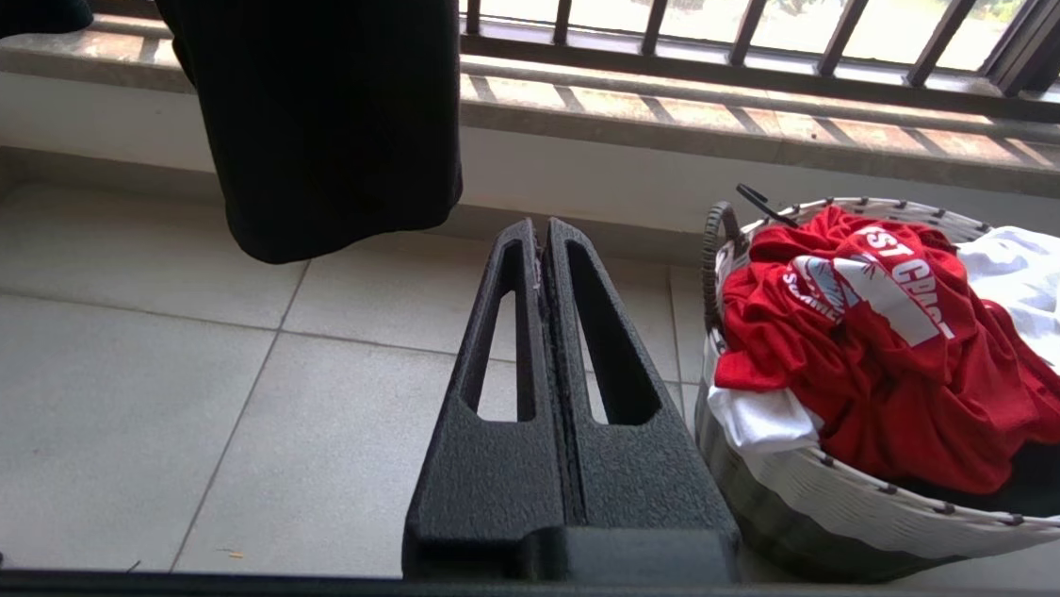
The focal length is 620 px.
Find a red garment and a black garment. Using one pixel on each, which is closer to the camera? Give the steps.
Red garment: pixel (863, 329), depth ~ 45.4 cm
Black garment: pixel (306, 4), depth ~ 29.2 cm
Compare the depths: 29.2 < 45.4
Answer: black garment
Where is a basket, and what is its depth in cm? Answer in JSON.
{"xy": [842, 527], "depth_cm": 53.0}
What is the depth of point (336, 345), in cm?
89.6
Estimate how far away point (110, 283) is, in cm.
94.3
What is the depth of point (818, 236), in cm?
56.8
